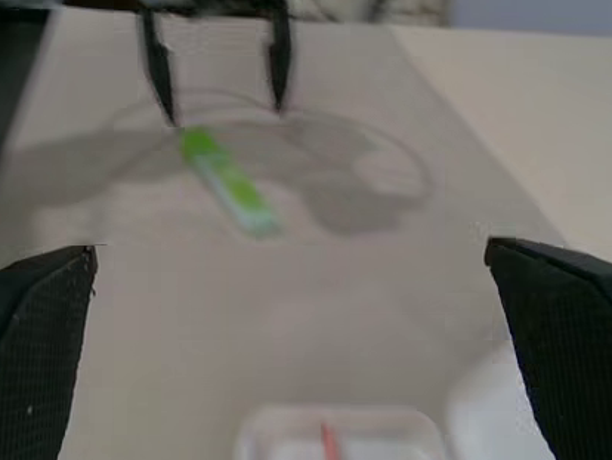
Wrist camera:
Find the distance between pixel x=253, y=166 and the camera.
Roughly 435 mm from the viewpoint.
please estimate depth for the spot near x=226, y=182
413 mm from the camera.
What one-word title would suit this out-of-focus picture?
Blur
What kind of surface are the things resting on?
A plain, greyish tabletop
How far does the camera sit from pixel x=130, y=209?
Around 378 mm.
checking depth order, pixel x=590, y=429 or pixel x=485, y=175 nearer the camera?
Closer: pixel x=590, y=429
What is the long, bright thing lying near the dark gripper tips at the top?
It is a blurry, narrow green and whitish object, but it's too unclear to say exactly what it is.
